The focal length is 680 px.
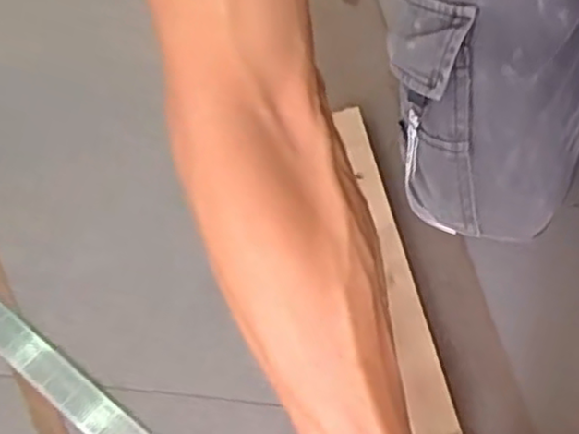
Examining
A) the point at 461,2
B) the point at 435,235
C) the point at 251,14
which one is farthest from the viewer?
the point at 435,235

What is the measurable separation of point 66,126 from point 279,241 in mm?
461

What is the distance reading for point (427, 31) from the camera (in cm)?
46.2

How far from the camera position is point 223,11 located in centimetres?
25.7

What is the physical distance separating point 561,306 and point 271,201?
325mm

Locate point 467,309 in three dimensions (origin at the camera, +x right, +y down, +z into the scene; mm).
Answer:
(140, 72, 515)

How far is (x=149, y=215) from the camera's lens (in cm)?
61.7

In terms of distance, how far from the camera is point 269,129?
0.293 meters

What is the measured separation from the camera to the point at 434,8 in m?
0.456

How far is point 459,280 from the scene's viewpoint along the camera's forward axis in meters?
0.526

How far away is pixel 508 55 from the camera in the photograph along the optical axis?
0.436 m

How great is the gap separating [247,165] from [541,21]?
9.69 inches

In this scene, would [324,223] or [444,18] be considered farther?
[444,18]

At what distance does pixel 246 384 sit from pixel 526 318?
0.223 metres

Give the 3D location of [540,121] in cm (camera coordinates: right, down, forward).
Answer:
(17.1, -6.6, 44.8)

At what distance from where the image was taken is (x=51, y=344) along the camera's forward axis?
0.567 m

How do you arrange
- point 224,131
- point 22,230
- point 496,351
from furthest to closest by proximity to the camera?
point 22,230 > point 496,351 > point 224,131

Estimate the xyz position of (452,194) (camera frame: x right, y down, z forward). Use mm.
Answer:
(118, -17, 481)

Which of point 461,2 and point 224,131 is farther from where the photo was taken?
point 461,2

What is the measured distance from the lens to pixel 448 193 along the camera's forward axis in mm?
483

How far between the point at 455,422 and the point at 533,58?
0.253m

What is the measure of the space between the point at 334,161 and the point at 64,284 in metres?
0.366
